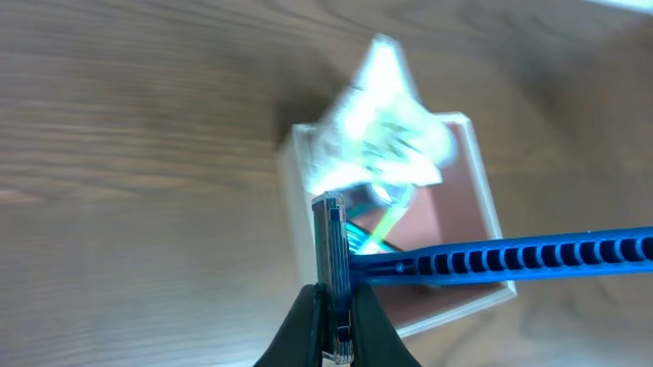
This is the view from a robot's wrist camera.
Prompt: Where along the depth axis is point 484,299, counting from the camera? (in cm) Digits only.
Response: 34.1

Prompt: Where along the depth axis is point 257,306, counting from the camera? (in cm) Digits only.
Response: 33.1

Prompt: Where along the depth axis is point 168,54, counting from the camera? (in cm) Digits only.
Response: 35.4

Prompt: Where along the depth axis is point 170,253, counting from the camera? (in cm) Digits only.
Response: 31.5

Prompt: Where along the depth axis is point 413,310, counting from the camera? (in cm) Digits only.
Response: 36.1

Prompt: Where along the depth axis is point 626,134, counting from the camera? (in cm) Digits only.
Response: 60.5

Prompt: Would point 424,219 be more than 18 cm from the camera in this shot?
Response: yes

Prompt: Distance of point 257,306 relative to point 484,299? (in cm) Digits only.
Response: 23.2

